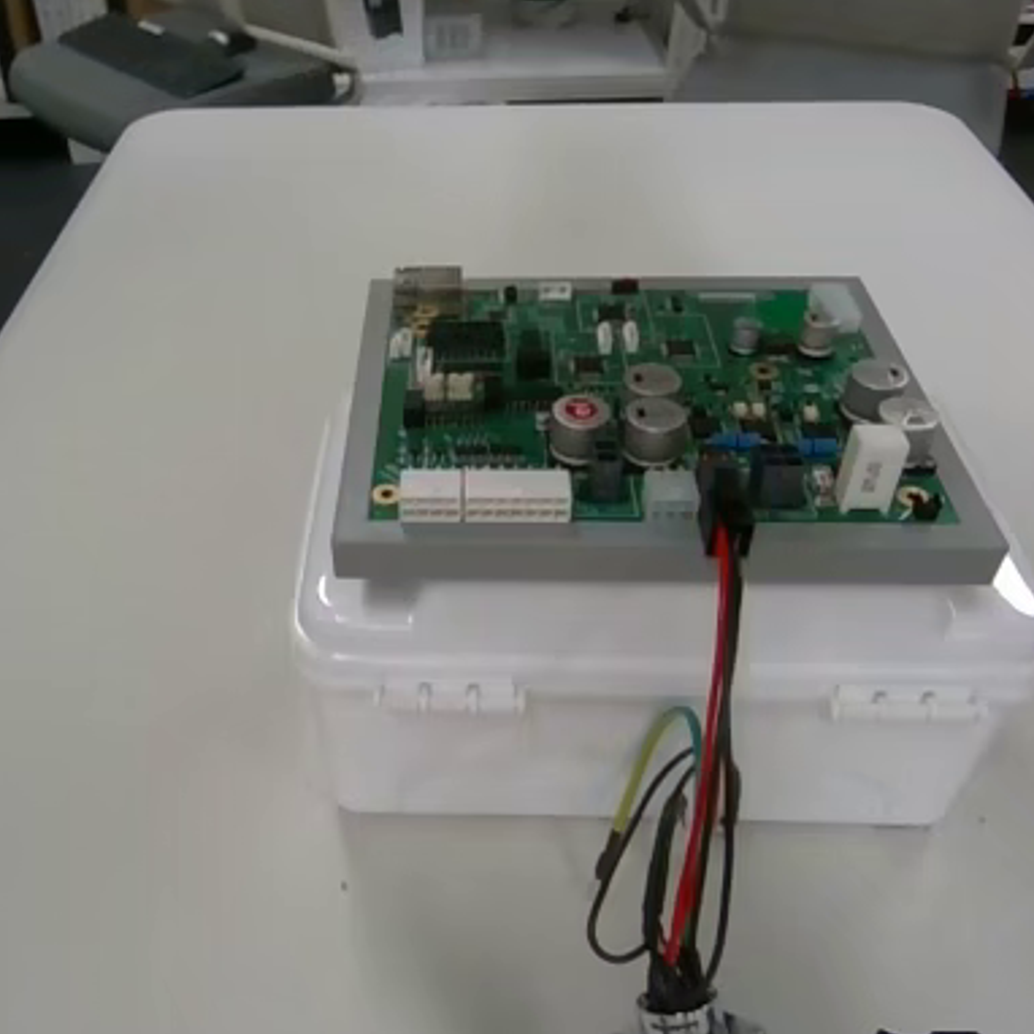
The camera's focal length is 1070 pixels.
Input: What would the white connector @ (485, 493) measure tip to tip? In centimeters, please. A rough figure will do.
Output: 3 centimeters.
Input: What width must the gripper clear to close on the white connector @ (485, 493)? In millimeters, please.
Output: 16 millimeters.
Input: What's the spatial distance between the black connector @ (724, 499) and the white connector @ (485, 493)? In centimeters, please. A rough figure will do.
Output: 7 centimeters.
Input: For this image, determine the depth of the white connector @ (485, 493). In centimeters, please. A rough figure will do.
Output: 31 centimeters.
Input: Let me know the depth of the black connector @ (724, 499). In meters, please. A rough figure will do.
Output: 0.30 meters.
